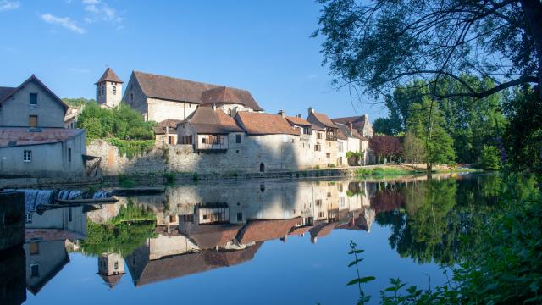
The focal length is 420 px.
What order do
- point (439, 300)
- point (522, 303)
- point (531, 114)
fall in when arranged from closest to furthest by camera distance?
point (522, 303), point (439, 300), point (531, 114)

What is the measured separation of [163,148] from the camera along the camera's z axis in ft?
138

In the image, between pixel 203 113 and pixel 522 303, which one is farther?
pixel 203 113

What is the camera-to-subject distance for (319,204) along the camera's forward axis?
61.7 feet

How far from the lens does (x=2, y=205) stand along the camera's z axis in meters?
8.43

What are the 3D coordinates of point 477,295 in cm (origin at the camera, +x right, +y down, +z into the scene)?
(177, 123, 364)

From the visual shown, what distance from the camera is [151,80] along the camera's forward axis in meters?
54.9

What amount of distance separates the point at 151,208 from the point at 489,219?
13.5m

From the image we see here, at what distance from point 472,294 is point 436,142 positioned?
164 ft

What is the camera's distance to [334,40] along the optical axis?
23.0 ft

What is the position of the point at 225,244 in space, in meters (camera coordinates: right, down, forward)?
(-1.12, 2.28, 10.52)

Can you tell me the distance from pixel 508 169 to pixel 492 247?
8.42ft

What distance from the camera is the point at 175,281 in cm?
749

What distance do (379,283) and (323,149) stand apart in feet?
172

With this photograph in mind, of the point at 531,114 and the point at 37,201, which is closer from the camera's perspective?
the point at 531,114

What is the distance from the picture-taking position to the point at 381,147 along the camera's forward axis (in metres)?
62.5

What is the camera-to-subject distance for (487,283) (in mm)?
3828

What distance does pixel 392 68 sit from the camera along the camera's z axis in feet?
22.3

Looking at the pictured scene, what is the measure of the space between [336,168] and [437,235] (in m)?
44.3

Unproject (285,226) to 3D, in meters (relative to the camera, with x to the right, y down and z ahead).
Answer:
(0.46, 2.28, 13.05)

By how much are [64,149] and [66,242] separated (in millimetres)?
22003

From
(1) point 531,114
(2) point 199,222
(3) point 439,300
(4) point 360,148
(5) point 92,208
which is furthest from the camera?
(4) point 360,148

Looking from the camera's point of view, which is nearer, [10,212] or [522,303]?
[522,303]
